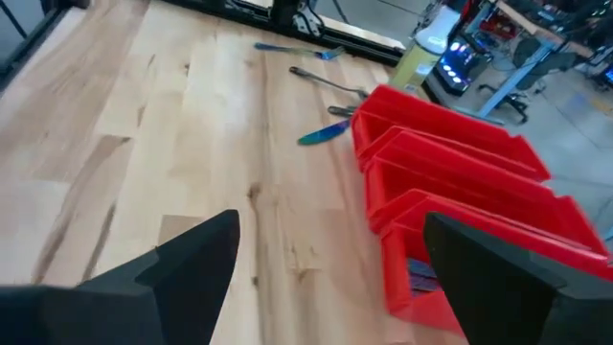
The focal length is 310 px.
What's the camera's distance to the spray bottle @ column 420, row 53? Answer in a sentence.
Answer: From where the picture was taken, the spray bottle @ column 420, row 53 is about 62.9 centimeters away.
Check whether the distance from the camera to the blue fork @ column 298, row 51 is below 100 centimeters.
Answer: yes
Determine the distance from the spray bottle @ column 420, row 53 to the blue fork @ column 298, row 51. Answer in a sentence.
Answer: Measured in 3D, the distance from the spray bottle @ column 420, row 53 to the blue fork @ column 298, row 51 is 25.2 centimeters.
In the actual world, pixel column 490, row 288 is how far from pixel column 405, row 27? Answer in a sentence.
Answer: The segment joining pixel column 490, row 288 and pixel column 405, row 27 has a length of 473.0 centimeters.
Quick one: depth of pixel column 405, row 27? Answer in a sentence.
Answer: Relative to the camera, pixel column 405, row 27 sits at a depth of 417.6 centimeters.
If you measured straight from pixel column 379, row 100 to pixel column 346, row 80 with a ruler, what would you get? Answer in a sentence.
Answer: The real-world distance between pixel column 379, row 100 and pixel column 346, row 80 is approximately 20.1 centimeters.
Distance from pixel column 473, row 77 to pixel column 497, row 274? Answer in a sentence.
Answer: The distance of pixel column 497, row 274 from pixel column 473, row 77 is about 396.9 centimeters.
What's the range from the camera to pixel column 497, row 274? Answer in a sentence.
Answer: Pixel column 497, row 274 lies at roughly 7.2 centimeters from the camera.
